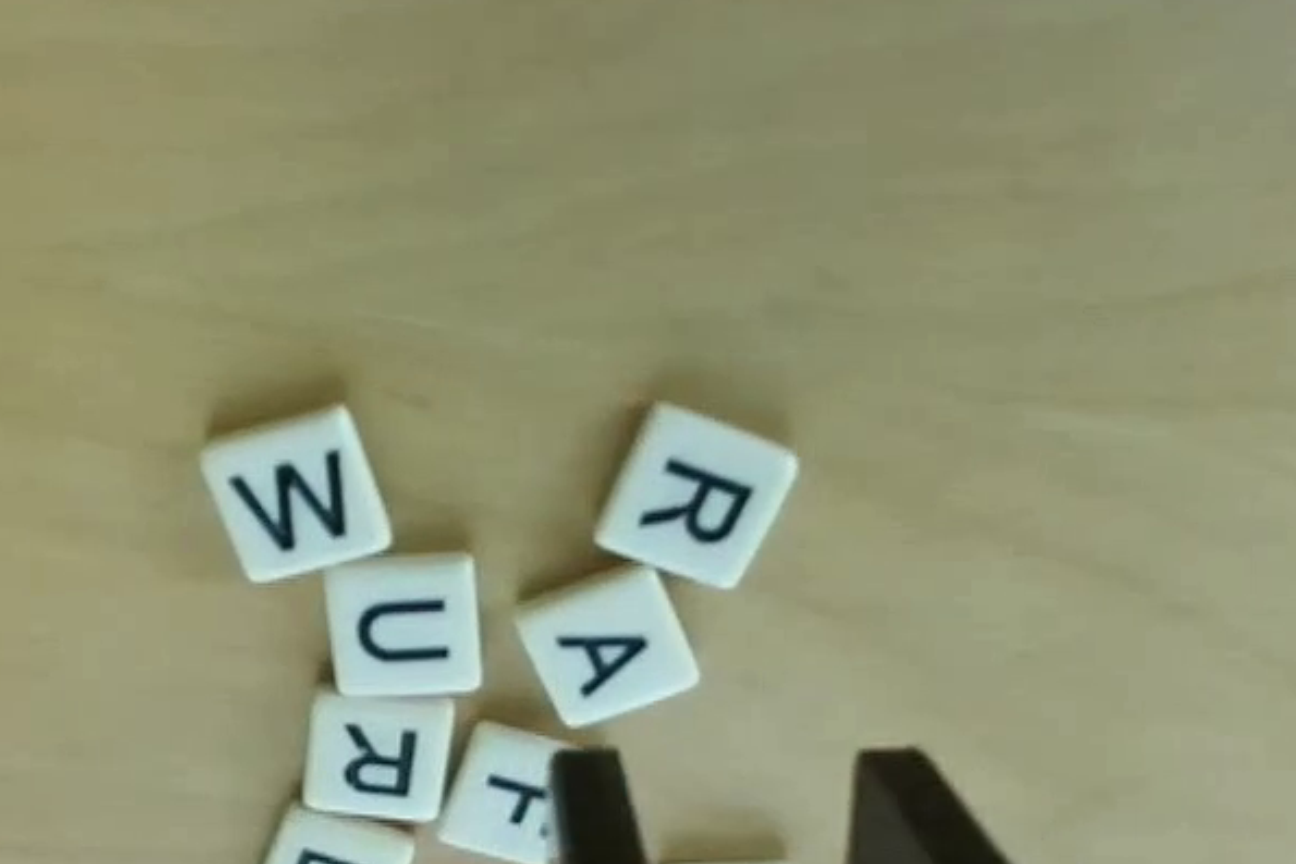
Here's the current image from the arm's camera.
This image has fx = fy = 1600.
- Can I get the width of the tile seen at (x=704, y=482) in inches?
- It's about 0.8 in across.
